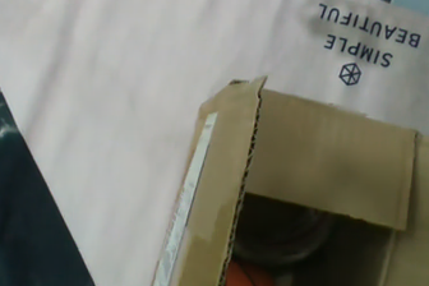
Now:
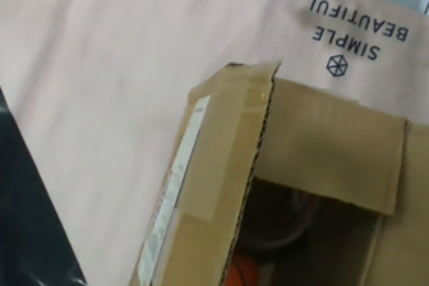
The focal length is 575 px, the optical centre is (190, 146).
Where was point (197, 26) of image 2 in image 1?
[206, 38]
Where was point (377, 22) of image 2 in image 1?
[388, 28]
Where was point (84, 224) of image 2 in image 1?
[99, 243]
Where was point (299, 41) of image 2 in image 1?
[311, 50]
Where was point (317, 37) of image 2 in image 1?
[328, 46]
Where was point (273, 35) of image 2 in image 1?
[284, 45]
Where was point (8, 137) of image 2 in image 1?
[18, 157]
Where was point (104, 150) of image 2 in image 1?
[116, 167]
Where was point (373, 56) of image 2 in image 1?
[386, 64]
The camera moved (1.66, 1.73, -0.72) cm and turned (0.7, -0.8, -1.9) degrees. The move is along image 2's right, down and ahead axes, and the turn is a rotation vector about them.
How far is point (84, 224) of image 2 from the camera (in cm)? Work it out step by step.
Same point in image 1: (99, 243)
Lens distortion: small
With the camera's turn undone = (99, 243) rotated by (-0.7, 0.8, 1.9) degrees = (104, 247)
Disparity in y = 247 − 224 = 23 px
Pixels from centre = 247 − 146 = 101 px
Depth = (focal length × move down − pixels from centre × move ahead) / disparity = (575 × 1.73 − 101 × (-0.72)) / 23 = (994.75 − (-72.72)) / 23 = 1067.47 / 23 = 46.4 cm
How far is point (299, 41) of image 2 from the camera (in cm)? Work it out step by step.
Same point in image 1: (311, 50)
Lens distortion: small
With the camera's turn undone = (311, 50) rotated by (-0.7, 0.8, 1.9) degrees = (322, 61)
Disparity in x = 322 − 299 = 23 px
Pixels from centre = 322 − 190 = 132 px
Depth = (focal length × move right − pixels from centre × move ahead) / disparity = (575 × 1.66 − 132 × (-0.72)) / 23 = (954.5 − (-95.04)) / 23 = 1049.54 / 23 = 45.6 cm
